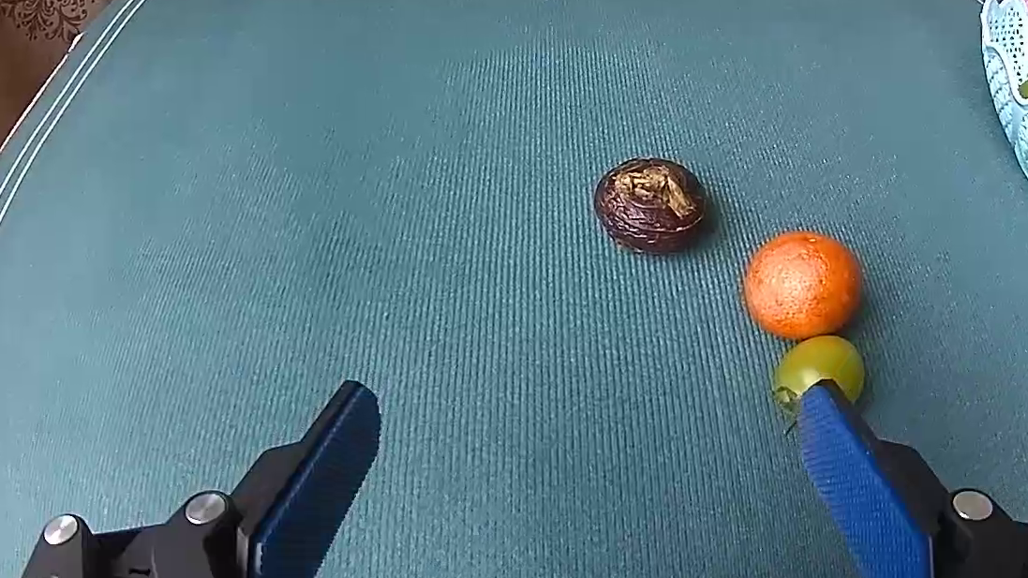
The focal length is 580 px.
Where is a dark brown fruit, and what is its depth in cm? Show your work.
Pixel: (649, 205)
Endpoints: (593, 207), (707, 207)
Apparent span = 707 - 593 = 114 px
Physical span: about 4.0 cm
Depth = focal length * physical span / apparent span = 580 * 4.0 / 114 = 20.4 cm
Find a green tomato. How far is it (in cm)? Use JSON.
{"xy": [821, 366], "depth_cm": 15.7}
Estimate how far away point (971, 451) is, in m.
0.161
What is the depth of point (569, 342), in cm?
18.5
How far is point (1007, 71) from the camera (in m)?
0.208
